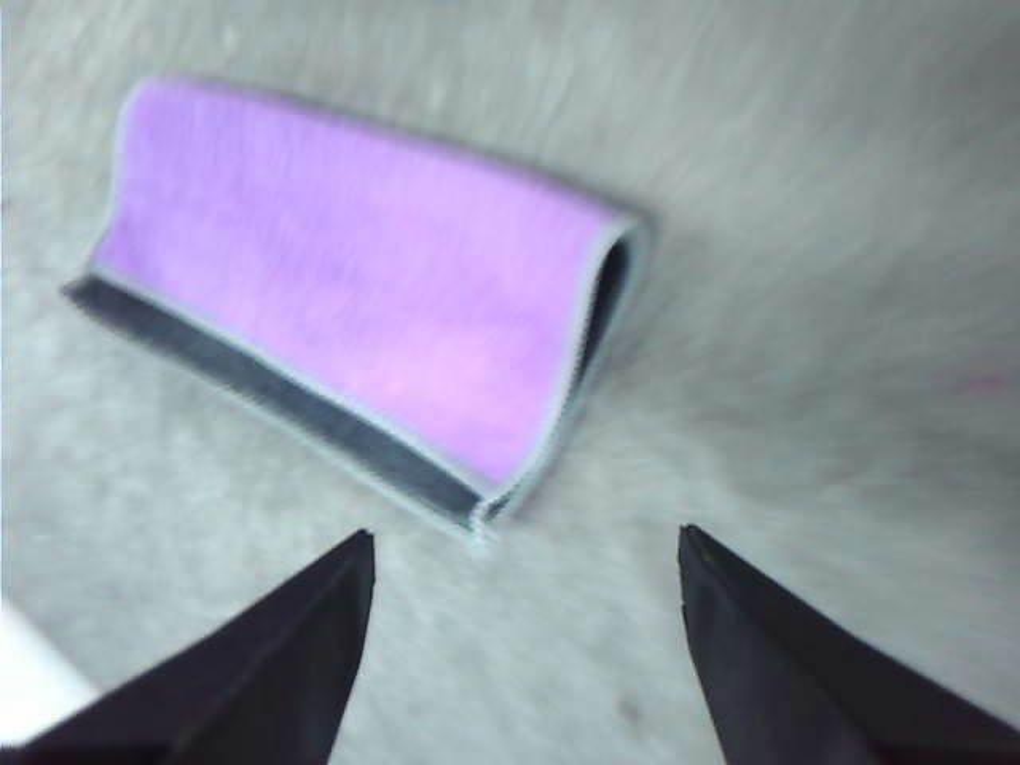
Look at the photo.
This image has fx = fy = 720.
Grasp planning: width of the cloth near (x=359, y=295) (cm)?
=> About 11.8 centimetres across.
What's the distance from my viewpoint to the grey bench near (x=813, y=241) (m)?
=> Maybe 0.205 metres.
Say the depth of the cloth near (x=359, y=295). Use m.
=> About 0.270 metres from the camera.
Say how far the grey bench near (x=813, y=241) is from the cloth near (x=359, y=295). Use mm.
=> Roughly 158 millimetres.
